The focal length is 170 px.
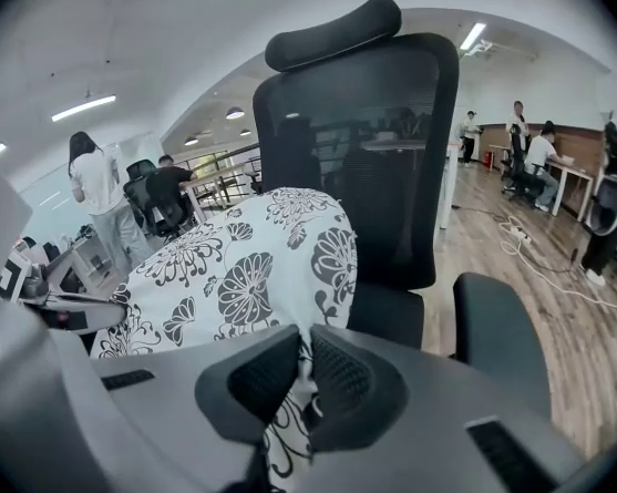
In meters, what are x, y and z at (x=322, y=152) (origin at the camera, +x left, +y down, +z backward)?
(-0.032, -0.205, -0.335)

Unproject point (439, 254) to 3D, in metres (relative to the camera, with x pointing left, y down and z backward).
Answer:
(-0.909, 0.059, -1.000)

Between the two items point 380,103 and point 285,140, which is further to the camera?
point 285,140

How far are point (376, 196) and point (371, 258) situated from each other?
0.437ft

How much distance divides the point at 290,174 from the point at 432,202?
12.44 inches

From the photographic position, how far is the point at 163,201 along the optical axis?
1.378 metres

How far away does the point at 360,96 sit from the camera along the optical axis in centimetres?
25.4

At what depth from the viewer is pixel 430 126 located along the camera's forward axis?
212 mm

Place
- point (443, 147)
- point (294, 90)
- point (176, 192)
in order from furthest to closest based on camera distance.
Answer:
point (176, 192) > point (294, 90) > point (443, 147)

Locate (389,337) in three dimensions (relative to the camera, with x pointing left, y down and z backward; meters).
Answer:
(-0.163, 0.183, -0.297)

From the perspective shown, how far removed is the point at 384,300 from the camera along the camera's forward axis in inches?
14.29

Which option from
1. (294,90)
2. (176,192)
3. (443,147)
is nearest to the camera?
(443,147)

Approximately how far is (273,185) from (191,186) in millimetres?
1768

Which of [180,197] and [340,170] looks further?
[180,197]

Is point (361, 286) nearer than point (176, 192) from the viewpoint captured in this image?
Yes

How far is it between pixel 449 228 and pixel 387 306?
138.8 cm

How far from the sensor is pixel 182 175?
60.71 inches

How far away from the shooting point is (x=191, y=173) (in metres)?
1.643

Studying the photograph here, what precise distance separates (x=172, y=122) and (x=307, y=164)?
4106 mm

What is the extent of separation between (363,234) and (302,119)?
300 mm

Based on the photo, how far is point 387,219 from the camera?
0.309 metres

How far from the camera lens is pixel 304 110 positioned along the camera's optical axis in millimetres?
323

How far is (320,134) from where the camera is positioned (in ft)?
1.063
